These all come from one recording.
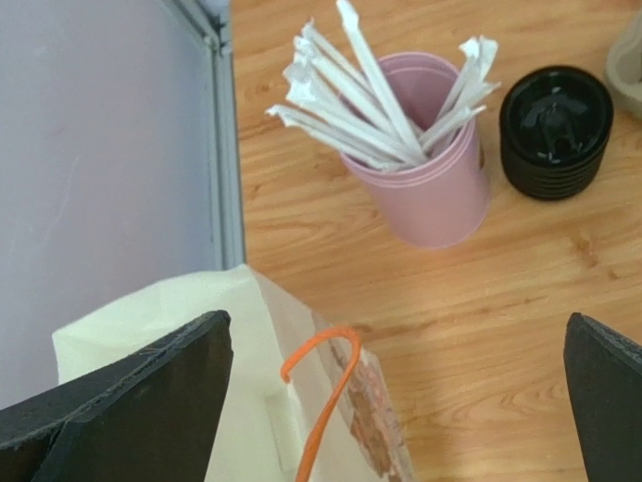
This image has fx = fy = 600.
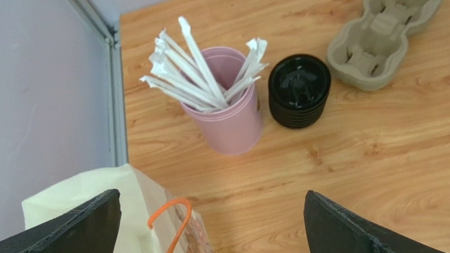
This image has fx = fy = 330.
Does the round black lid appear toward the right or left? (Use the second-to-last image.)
Right
